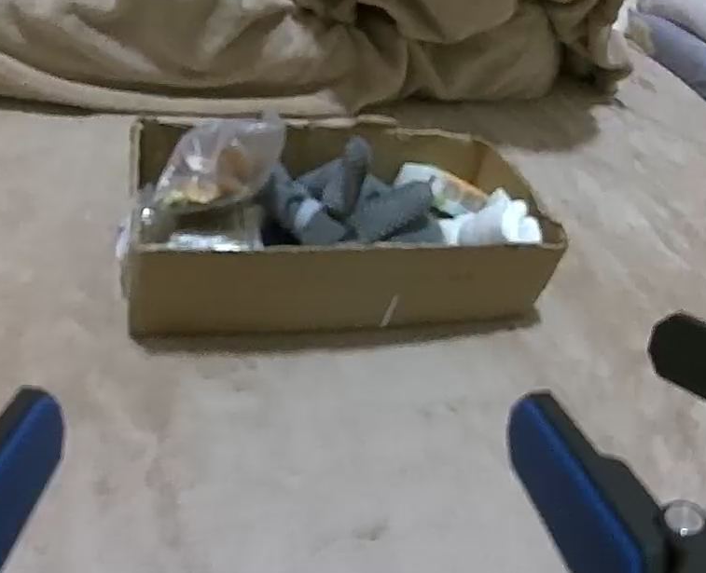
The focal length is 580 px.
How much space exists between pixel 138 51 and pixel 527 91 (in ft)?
1.592

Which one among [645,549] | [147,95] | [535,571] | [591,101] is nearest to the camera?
[645,549]

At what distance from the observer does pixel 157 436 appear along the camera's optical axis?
0.256 meters

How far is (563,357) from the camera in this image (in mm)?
360

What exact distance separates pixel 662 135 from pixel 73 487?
84.0 cm

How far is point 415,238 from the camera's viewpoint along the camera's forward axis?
1.104ft

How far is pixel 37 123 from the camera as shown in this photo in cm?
42.3

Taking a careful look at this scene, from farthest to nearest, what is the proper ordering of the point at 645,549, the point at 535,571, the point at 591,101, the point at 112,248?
the point at 591,101, the point at 112,248, the point at 535,571, the point at 645,549

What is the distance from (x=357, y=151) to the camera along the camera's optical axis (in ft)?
0.967

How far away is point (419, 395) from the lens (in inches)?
12.45

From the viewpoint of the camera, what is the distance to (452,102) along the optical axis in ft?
2.082

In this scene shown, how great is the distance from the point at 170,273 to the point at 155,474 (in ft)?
0.314

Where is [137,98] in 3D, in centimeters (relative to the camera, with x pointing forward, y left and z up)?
(46.3, 18.9, 16.7)

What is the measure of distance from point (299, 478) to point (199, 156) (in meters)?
0.170

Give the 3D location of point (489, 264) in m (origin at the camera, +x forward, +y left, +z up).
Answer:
(0.321, -0.078, 0.012)

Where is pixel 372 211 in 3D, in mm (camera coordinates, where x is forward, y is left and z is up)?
(333, -12, 44)

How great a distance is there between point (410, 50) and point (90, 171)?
34.0 cm

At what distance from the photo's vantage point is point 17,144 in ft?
1.294

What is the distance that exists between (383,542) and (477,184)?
0.915 feet

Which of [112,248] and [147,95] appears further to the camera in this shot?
[147,95]

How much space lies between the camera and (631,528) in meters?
0.075

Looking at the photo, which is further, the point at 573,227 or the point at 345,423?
the point at 573,227

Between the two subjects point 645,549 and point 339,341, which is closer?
point 645,549
